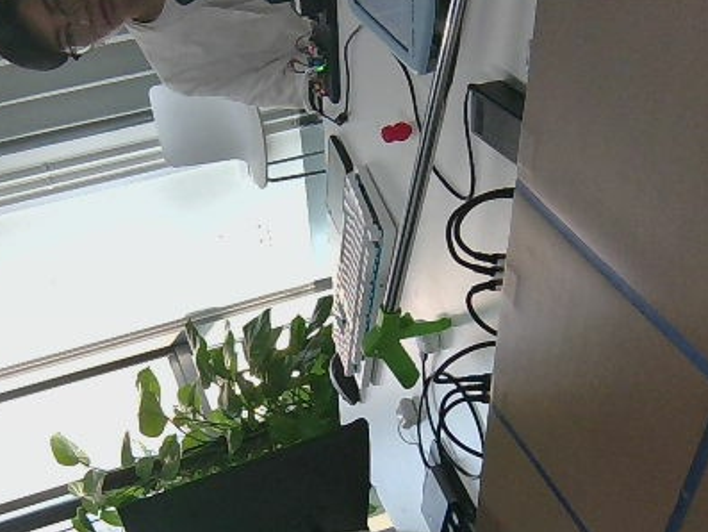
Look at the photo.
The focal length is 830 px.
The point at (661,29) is 0.000 m above the work surface.
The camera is 0.310 m above the work surface.
